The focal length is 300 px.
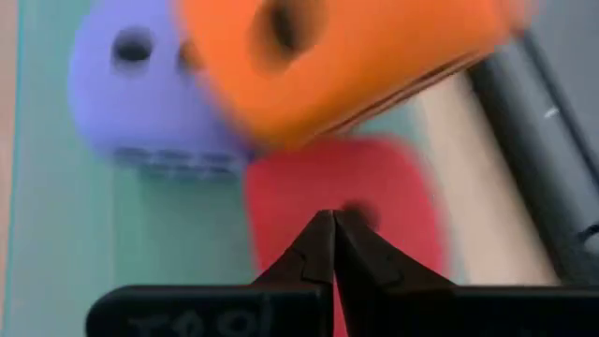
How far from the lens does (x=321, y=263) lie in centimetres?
6.8

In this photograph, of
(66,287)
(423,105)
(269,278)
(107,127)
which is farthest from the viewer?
(423,105)

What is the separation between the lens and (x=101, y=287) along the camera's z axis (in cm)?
18.3

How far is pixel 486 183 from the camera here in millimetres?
238

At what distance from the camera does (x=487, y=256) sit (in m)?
0.225

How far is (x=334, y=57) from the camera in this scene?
0.276ft

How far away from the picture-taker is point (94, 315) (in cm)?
3.7

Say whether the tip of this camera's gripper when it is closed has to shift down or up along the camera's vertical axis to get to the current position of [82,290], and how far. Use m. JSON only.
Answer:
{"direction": "down", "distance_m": 0.053}

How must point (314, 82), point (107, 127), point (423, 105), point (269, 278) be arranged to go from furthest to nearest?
point (423, 105)
point (107, 127)
point (314, 82)
point (269, 278)

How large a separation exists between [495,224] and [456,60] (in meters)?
0.201

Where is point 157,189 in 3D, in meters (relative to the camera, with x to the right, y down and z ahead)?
(-0.094, 0.012, 0.198)

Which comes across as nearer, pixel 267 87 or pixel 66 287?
pixel 267 87

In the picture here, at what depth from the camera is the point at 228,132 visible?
0.138 m

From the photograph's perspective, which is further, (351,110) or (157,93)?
(157,93)

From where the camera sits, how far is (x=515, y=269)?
0.224m

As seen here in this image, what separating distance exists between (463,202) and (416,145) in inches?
2.20

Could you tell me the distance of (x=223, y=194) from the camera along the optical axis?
0.202 m

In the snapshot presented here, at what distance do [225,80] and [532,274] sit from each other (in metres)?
0.254

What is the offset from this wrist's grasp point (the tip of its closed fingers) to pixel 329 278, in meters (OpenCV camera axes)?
(-0.005, 0.004, -0.046)

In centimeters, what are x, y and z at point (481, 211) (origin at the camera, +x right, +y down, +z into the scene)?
(13.7, 3.0, 23.3)

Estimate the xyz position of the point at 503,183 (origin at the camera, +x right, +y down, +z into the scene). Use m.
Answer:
(0.159, 0.010, 0.240)

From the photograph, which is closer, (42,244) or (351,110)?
(351,110)

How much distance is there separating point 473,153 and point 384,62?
199mm

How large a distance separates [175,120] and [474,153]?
0.221 meters

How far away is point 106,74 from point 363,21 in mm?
119

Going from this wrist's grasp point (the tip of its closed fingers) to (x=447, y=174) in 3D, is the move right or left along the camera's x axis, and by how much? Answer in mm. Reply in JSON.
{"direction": "right", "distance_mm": 102}

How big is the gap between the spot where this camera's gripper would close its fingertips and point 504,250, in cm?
18.8
